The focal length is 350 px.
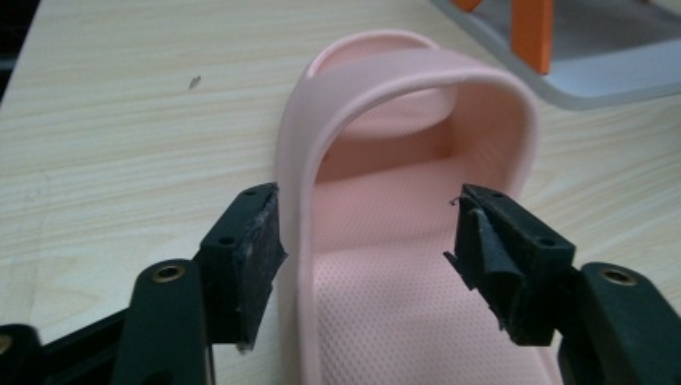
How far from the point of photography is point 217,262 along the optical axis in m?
0.07

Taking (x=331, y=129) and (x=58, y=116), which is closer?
(x=331, y=129)

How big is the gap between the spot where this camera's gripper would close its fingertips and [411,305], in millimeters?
55

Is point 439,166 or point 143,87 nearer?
point 439,166

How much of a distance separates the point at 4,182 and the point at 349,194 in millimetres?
173

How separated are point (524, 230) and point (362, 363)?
8.4 centimetres

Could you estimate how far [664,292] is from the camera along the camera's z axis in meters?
0.16

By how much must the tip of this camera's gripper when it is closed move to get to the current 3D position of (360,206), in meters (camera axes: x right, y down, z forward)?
(0.001, 0.000, 0.067)

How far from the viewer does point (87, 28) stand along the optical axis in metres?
0.28

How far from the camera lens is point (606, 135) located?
9.36 inches

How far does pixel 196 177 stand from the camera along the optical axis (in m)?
0.18

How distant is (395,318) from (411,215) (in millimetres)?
55

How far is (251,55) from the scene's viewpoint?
0.878 feet

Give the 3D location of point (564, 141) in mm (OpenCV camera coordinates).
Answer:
(148, -34, 229)

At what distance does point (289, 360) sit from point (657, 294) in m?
0.11

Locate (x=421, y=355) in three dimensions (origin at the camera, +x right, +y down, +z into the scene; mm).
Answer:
(31, 63, 134)

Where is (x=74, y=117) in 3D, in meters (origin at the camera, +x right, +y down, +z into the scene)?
(-0.159, -0.045, 0.207)

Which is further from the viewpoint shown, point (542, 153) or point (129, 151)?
point (542, 153)

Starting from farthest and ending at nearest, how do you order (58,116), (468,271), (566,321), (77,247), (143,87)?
(143,87) > (58,116) > (77,247) > (468,271) > (566,321)

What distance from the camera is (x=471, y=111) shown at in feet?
0.50

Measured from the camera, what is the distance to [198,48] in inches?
10.56

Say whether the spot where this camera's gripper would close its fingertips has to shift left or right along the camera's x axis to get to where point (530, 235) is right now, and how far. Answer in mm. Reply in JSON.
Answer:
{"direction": "right", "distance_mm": 30}

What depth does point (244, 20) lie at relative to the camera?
0.31 m

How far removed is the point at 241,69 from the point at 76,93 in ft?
0.35

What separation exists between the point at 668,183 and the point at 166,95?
0.32 meters

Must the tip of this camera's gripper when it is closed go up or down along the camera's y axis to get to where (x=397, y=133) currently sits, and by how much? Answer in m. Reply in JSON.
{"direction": "up", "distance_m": 0.040}

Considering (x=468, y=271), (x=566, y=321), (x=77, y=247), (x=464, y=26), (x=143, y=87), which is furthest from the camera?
(x=464, y=26)
